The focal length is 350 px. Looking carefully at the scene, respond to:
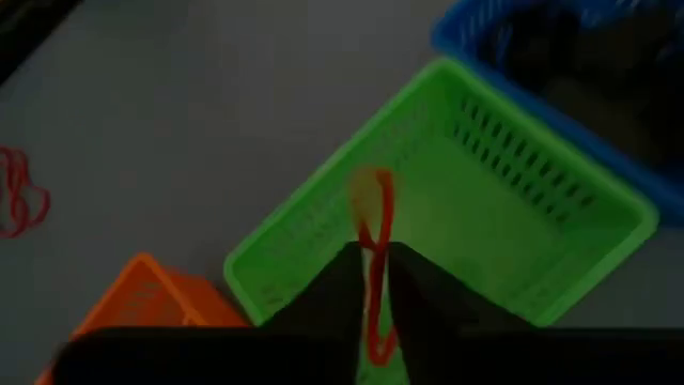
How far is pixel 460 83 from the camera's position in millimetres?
167

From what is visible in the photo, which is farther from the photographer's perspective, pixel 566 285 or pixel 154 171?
pixel 154 171

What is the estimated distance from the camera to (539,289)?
6.10 inches

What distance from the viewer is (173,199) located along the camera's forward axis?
10.55 inches

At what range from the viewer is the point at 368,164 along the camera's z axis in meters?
0.187

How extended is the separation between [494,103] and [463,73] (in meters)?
0.021

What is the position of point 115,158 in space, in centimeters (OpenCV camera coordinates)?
(-19.6, -3.1, 29.6)

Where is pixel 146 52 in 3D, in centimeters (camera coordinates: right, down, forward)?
(-18.1, -13.0, 31.6)

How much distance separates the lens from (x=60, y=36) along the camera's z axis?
1.181 ft

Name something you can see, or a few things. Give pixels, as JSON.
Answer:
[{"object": "red rubber band", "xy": [374, 229]}]

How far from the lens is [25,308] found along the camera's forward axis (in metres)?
0.285

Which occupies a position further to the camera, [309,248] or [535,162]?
[309,248]

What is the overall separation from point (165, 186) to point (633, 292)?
30.7 centimetres

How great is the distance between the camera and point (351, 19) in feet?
0.855

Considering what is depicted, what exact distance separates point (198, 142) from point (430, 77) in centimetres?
18.9

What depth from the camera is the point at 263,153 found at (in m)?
0.254

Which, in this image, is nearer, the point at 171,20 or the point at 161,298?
the point at 161,298

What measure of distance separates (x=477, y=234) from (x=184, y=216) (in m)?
0.205
